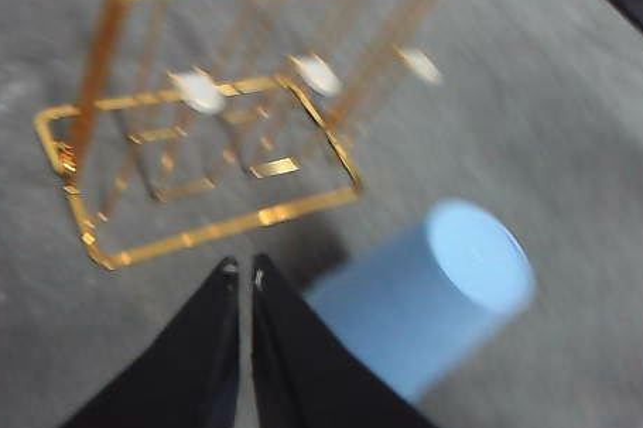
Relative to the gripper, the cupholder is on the left.
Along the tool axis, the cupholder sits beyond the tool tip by 21 cm.
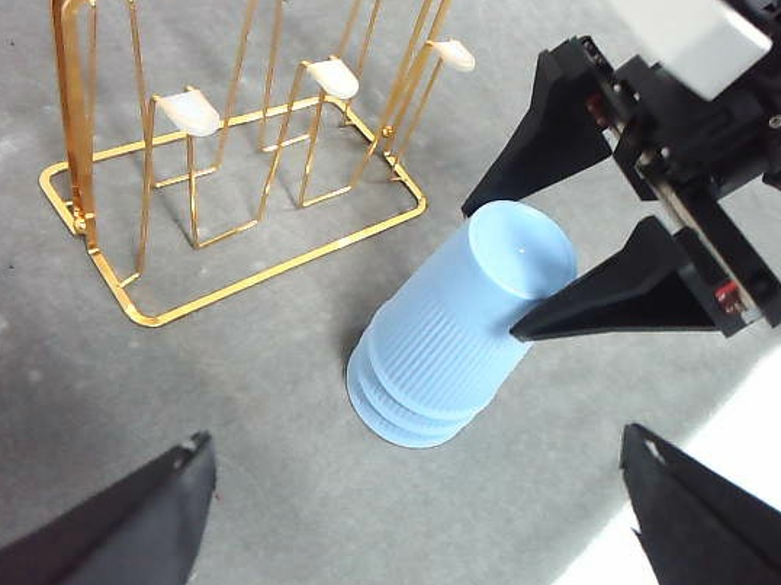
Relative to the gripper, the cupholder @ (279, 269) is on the left.
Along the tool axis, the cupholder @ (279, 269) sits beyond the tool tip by 31 cm.
